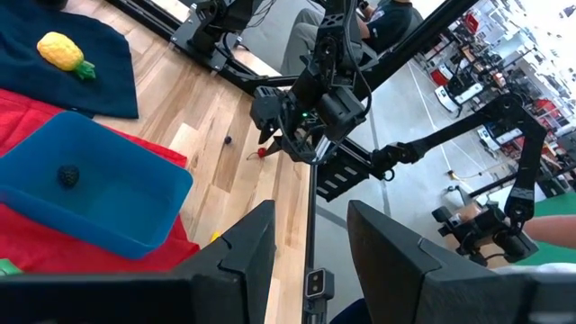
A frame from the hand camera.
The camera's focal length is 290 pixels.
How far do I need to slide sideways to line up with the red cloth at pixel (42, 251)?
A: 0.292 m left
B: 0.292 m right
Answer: A
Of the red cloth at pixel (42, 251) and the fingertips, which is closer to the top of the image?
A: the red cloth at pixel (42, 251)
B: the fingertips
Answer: B
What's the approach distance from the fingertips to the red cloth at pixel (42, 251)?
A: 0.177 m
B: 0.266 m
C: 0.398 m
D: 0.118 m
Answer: A
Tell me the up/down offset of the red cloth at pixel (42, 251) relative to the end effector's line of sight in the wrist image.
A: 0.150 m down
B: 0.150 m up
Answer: A
